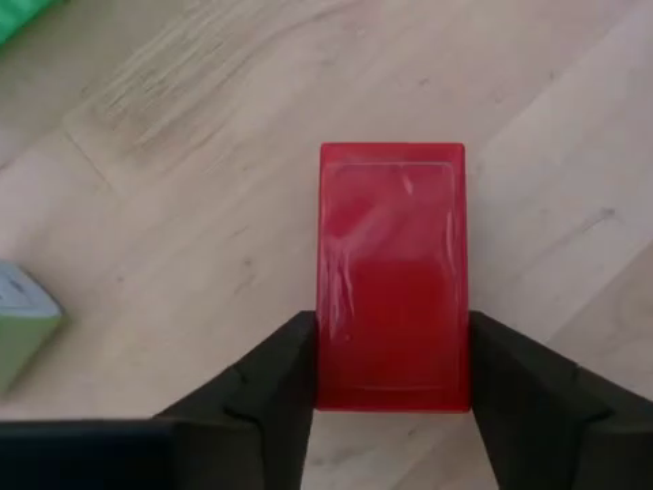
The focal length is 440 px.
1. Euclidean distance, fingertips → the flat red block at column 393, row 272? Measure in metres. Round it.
Something like 0.02 metres.
